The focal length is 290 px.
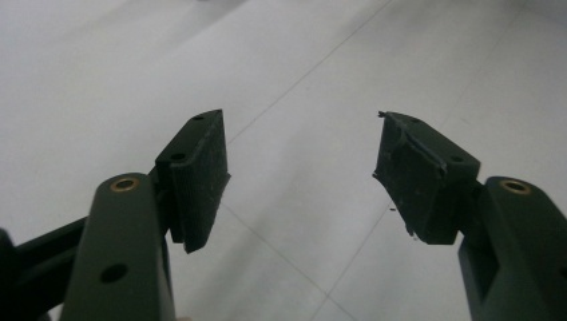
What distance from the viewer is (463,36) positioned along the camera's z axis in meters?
0.232

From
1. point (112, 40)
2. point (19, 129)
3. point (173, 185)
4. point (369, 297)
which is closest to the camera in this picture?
point (173, 185)

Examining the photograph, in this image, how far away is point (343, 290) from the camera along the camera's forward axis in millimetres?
136

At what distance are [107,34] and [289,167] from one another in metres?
0.168

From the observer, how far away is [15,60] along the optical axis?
191mm

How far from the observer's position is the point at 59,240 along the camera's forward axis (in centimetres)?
6.7

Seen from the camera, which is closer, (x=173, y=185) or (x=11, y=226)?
(x=173, y=185)

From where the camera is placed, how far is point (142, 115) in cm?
17.7

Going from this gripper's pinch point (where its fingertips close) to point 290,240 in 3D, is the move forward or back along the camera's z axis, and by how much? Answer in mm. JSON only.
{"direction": "forward", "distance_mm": 38}

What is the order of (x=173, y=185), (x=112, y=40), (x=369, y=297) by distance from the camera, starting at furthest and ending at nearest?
1. (x=112, y=40)
2. (x=369, y=297)
3. (x=173, y=185)

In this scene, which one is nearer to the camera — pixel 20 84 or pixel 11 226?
pixel 11 226

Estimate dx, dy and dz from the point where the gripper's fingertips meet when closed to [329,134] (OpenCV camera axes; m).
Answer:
(0.023, -0.011, 0.070)

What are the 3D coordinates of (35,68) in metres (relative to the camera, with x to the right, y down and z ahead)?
(-0.163, -0.060, 0.189)

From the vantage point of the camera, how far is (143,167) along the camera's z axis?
160mm

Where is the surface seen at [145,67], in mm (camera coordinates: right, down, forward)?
(-94, -63, 196)

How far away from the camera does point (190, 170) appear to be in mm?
74

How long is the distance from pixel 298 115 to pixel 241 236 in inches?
3.25

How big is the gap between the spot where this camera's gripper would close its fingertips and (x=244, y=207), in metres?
0.059

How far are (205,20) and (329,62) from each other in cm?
10.1

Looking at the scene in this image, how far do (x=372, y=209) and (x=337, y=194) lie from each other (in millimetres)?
20

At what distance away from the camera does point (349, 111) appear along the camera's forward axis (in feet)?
0.616

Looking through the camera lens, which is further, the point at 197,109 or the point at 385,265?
the point at 197,109

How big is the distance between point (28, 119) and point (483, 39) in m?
0.326

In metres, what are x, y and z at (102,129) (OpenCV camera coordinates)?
(-0.107, -0.019, 0.170)

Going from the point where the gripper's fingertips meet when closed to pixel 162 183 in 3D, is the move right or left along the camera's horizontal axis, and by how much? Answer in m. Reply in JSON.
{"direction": "left", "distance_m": 0.037}

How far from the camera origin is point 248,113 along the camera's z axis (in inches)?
7.17

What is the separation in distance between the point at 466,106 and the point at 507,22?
0.115 meters
